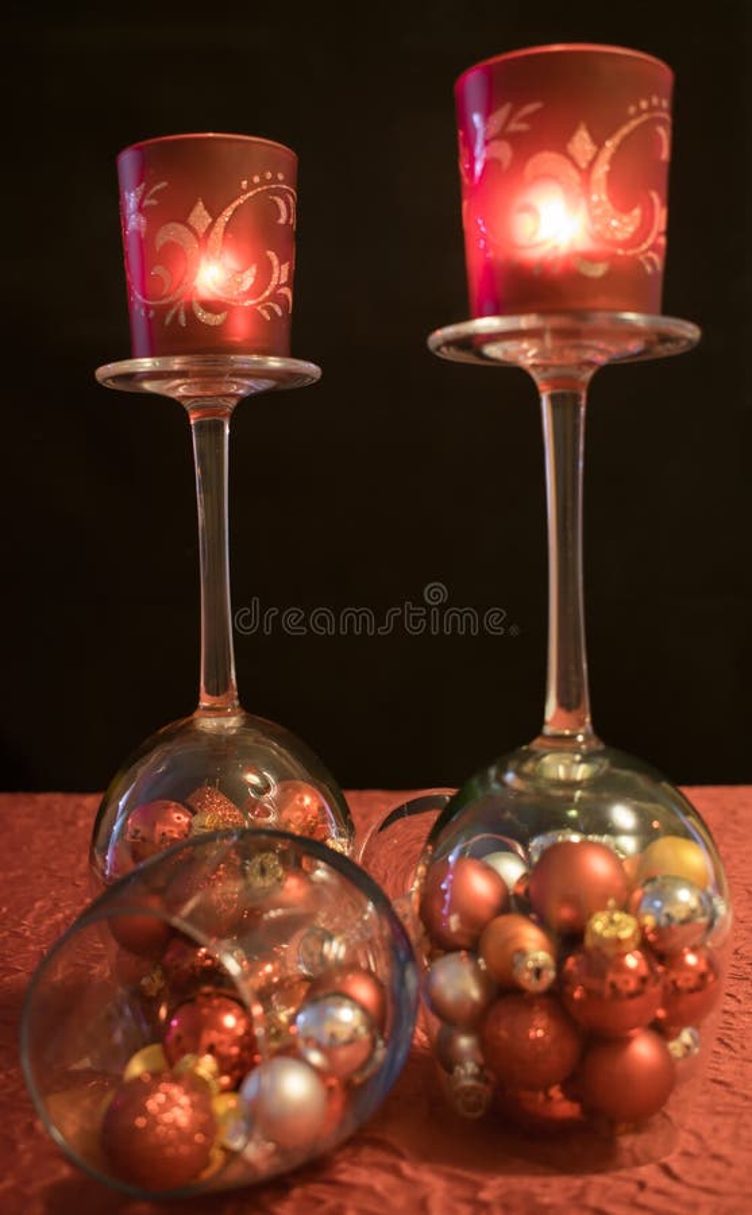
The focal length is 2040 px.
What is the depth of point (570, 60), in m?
0.576
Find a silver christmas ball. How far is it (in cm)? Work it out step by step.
Location: (286, 1102)
Endpoints: (263, 1063), (311, 1148)
Size in pixels = sqrt((311 - 263)^2 + (1148 - 1063)^2) = 98 px
Physical size: about 2.5 cm
Depth = focal length * physical size / size in pixels = 2040 * 2.5 / 98 = 52.0 cm
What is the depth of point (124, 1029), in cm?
62.2
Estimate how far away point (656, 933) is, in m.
0.570
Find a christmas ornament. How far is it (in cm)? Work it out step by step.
Location: (610, 978)
Endpoints: (609, 911), (613, 1036)
Size in pixels = sqrt((613 - 609)^2 + (1036 - 911)^2) = 125 px
Physical size: about 3.4 cm
Depth = focal length * physical size / size in pixels = 2040 * 3.4 / 125 = 55.5 cm
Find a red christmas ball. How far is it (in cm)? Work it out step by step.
Location: (159, 1131)
Endpoints: (131, 1184), (188, 1076)
Size in pixels = sqrt((188 - 131)^2 + (1184 - 1076)^2) = 122 px
Physical size: about 3.2 cm
Depth = focal length * physical size / size in pixels = 2040 * 3.2 / 122 = 53.5 cm
